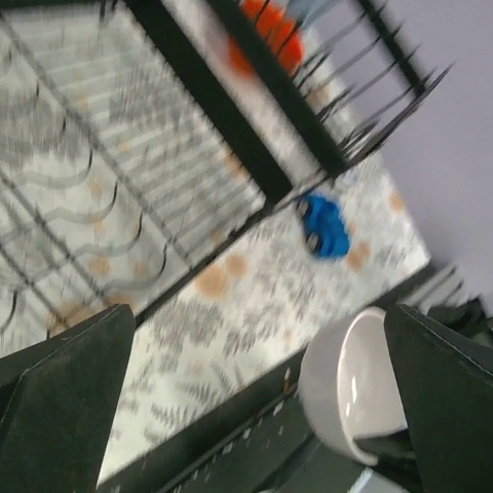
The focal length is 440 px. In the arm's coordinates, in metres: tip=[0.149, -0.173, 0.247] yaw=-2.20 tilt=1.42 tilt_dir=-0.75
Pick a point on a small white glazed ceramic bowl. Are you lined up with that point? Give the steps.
Small white glazed ceramic bowl: at (373, 415)
Where the gripper would land, going straight down: (42, 403)
Error right in the picture ≈ 0.227 m
Error up in the picture ≈ 0.002 m
Picture right, in the arm's axes = (cos(yaw), sin(yaw)) = (cos(-2.20), sin(-2.20)) = (-0.589, -0.808)
Picture up, in the arm's axes = (-sin(yaw), cos(yaw)) = (0.808, -0.589)
Move = error right * picture right + error up * picture up = 0.227 * (-0.589, -0.808) + 0.002 * (0.808, -0.589) = (-0.132, -0.185) m
Target = tip + move = (0.149, -0.173) + (-0.132, -0.185) = (0.017, -0.358) m
Distance to move = sqrt((-0.132)^2 + (-0.185)^2) = 0.227 m
Lined up (within 0.02 m)? 0.227 >= 0.02, so no
